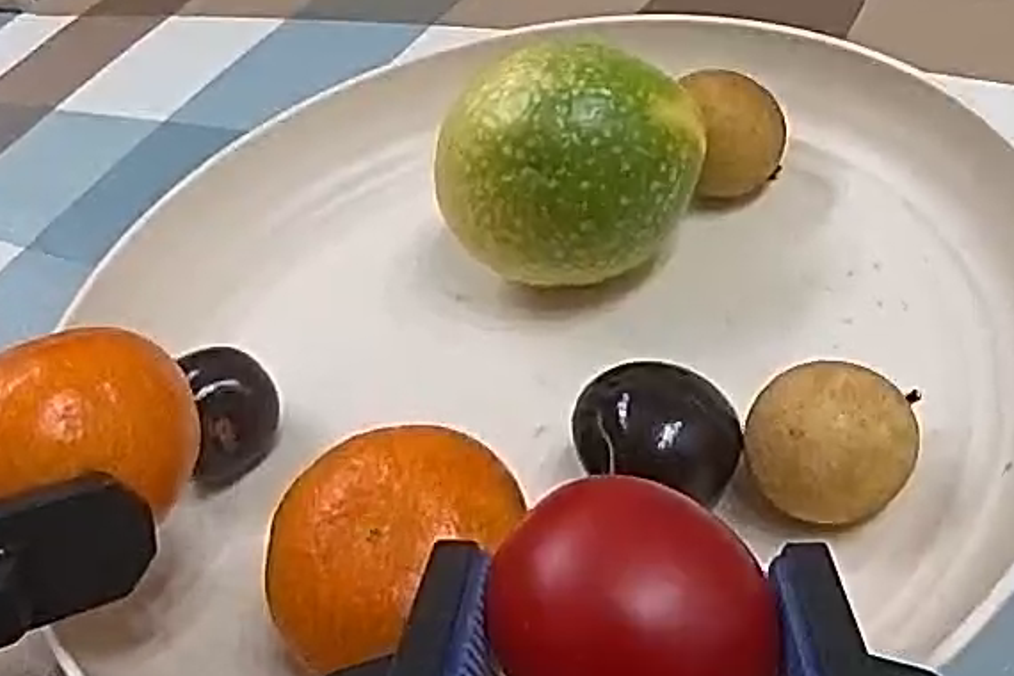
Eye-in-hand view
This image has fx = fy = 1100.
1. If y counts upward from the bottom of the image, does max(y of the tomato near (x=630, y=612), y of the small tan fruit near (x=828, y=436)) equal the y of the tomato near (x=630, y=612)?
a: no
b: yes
a
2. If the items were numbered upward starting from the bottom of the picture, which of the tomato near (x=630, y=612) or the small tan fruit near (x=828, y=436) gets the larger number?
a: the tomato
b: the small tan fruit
b
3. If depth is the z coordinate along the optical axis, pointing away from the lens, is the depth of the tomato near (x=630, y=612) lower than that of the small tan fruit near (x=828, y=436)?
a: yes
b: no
a
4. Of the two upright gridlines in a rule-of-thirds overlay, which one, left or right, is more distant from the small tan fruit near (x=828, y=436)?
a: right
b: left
b
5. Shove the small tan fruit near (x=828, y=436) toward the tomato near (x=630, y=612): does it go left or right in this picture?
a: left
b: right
a
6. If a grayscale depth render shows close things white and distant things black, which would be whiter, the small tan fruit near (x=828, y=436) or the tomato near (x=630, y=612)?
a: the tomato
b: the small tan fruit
a
